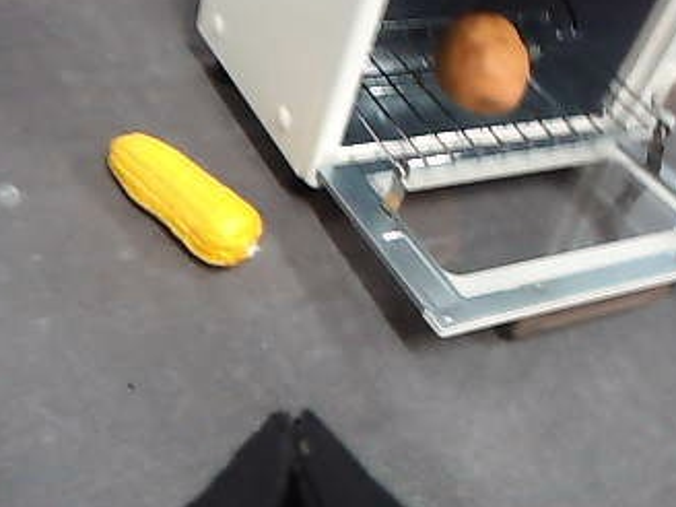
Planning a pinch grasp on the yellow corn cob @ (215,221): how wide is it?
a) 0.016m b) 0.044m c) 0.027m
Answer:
b)
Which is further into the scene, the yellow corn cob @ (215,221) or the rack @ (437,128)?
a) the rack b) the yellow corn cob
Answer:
a)
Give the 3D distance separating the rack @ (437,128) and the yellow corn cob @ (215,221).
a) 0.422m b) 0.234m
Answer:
b)
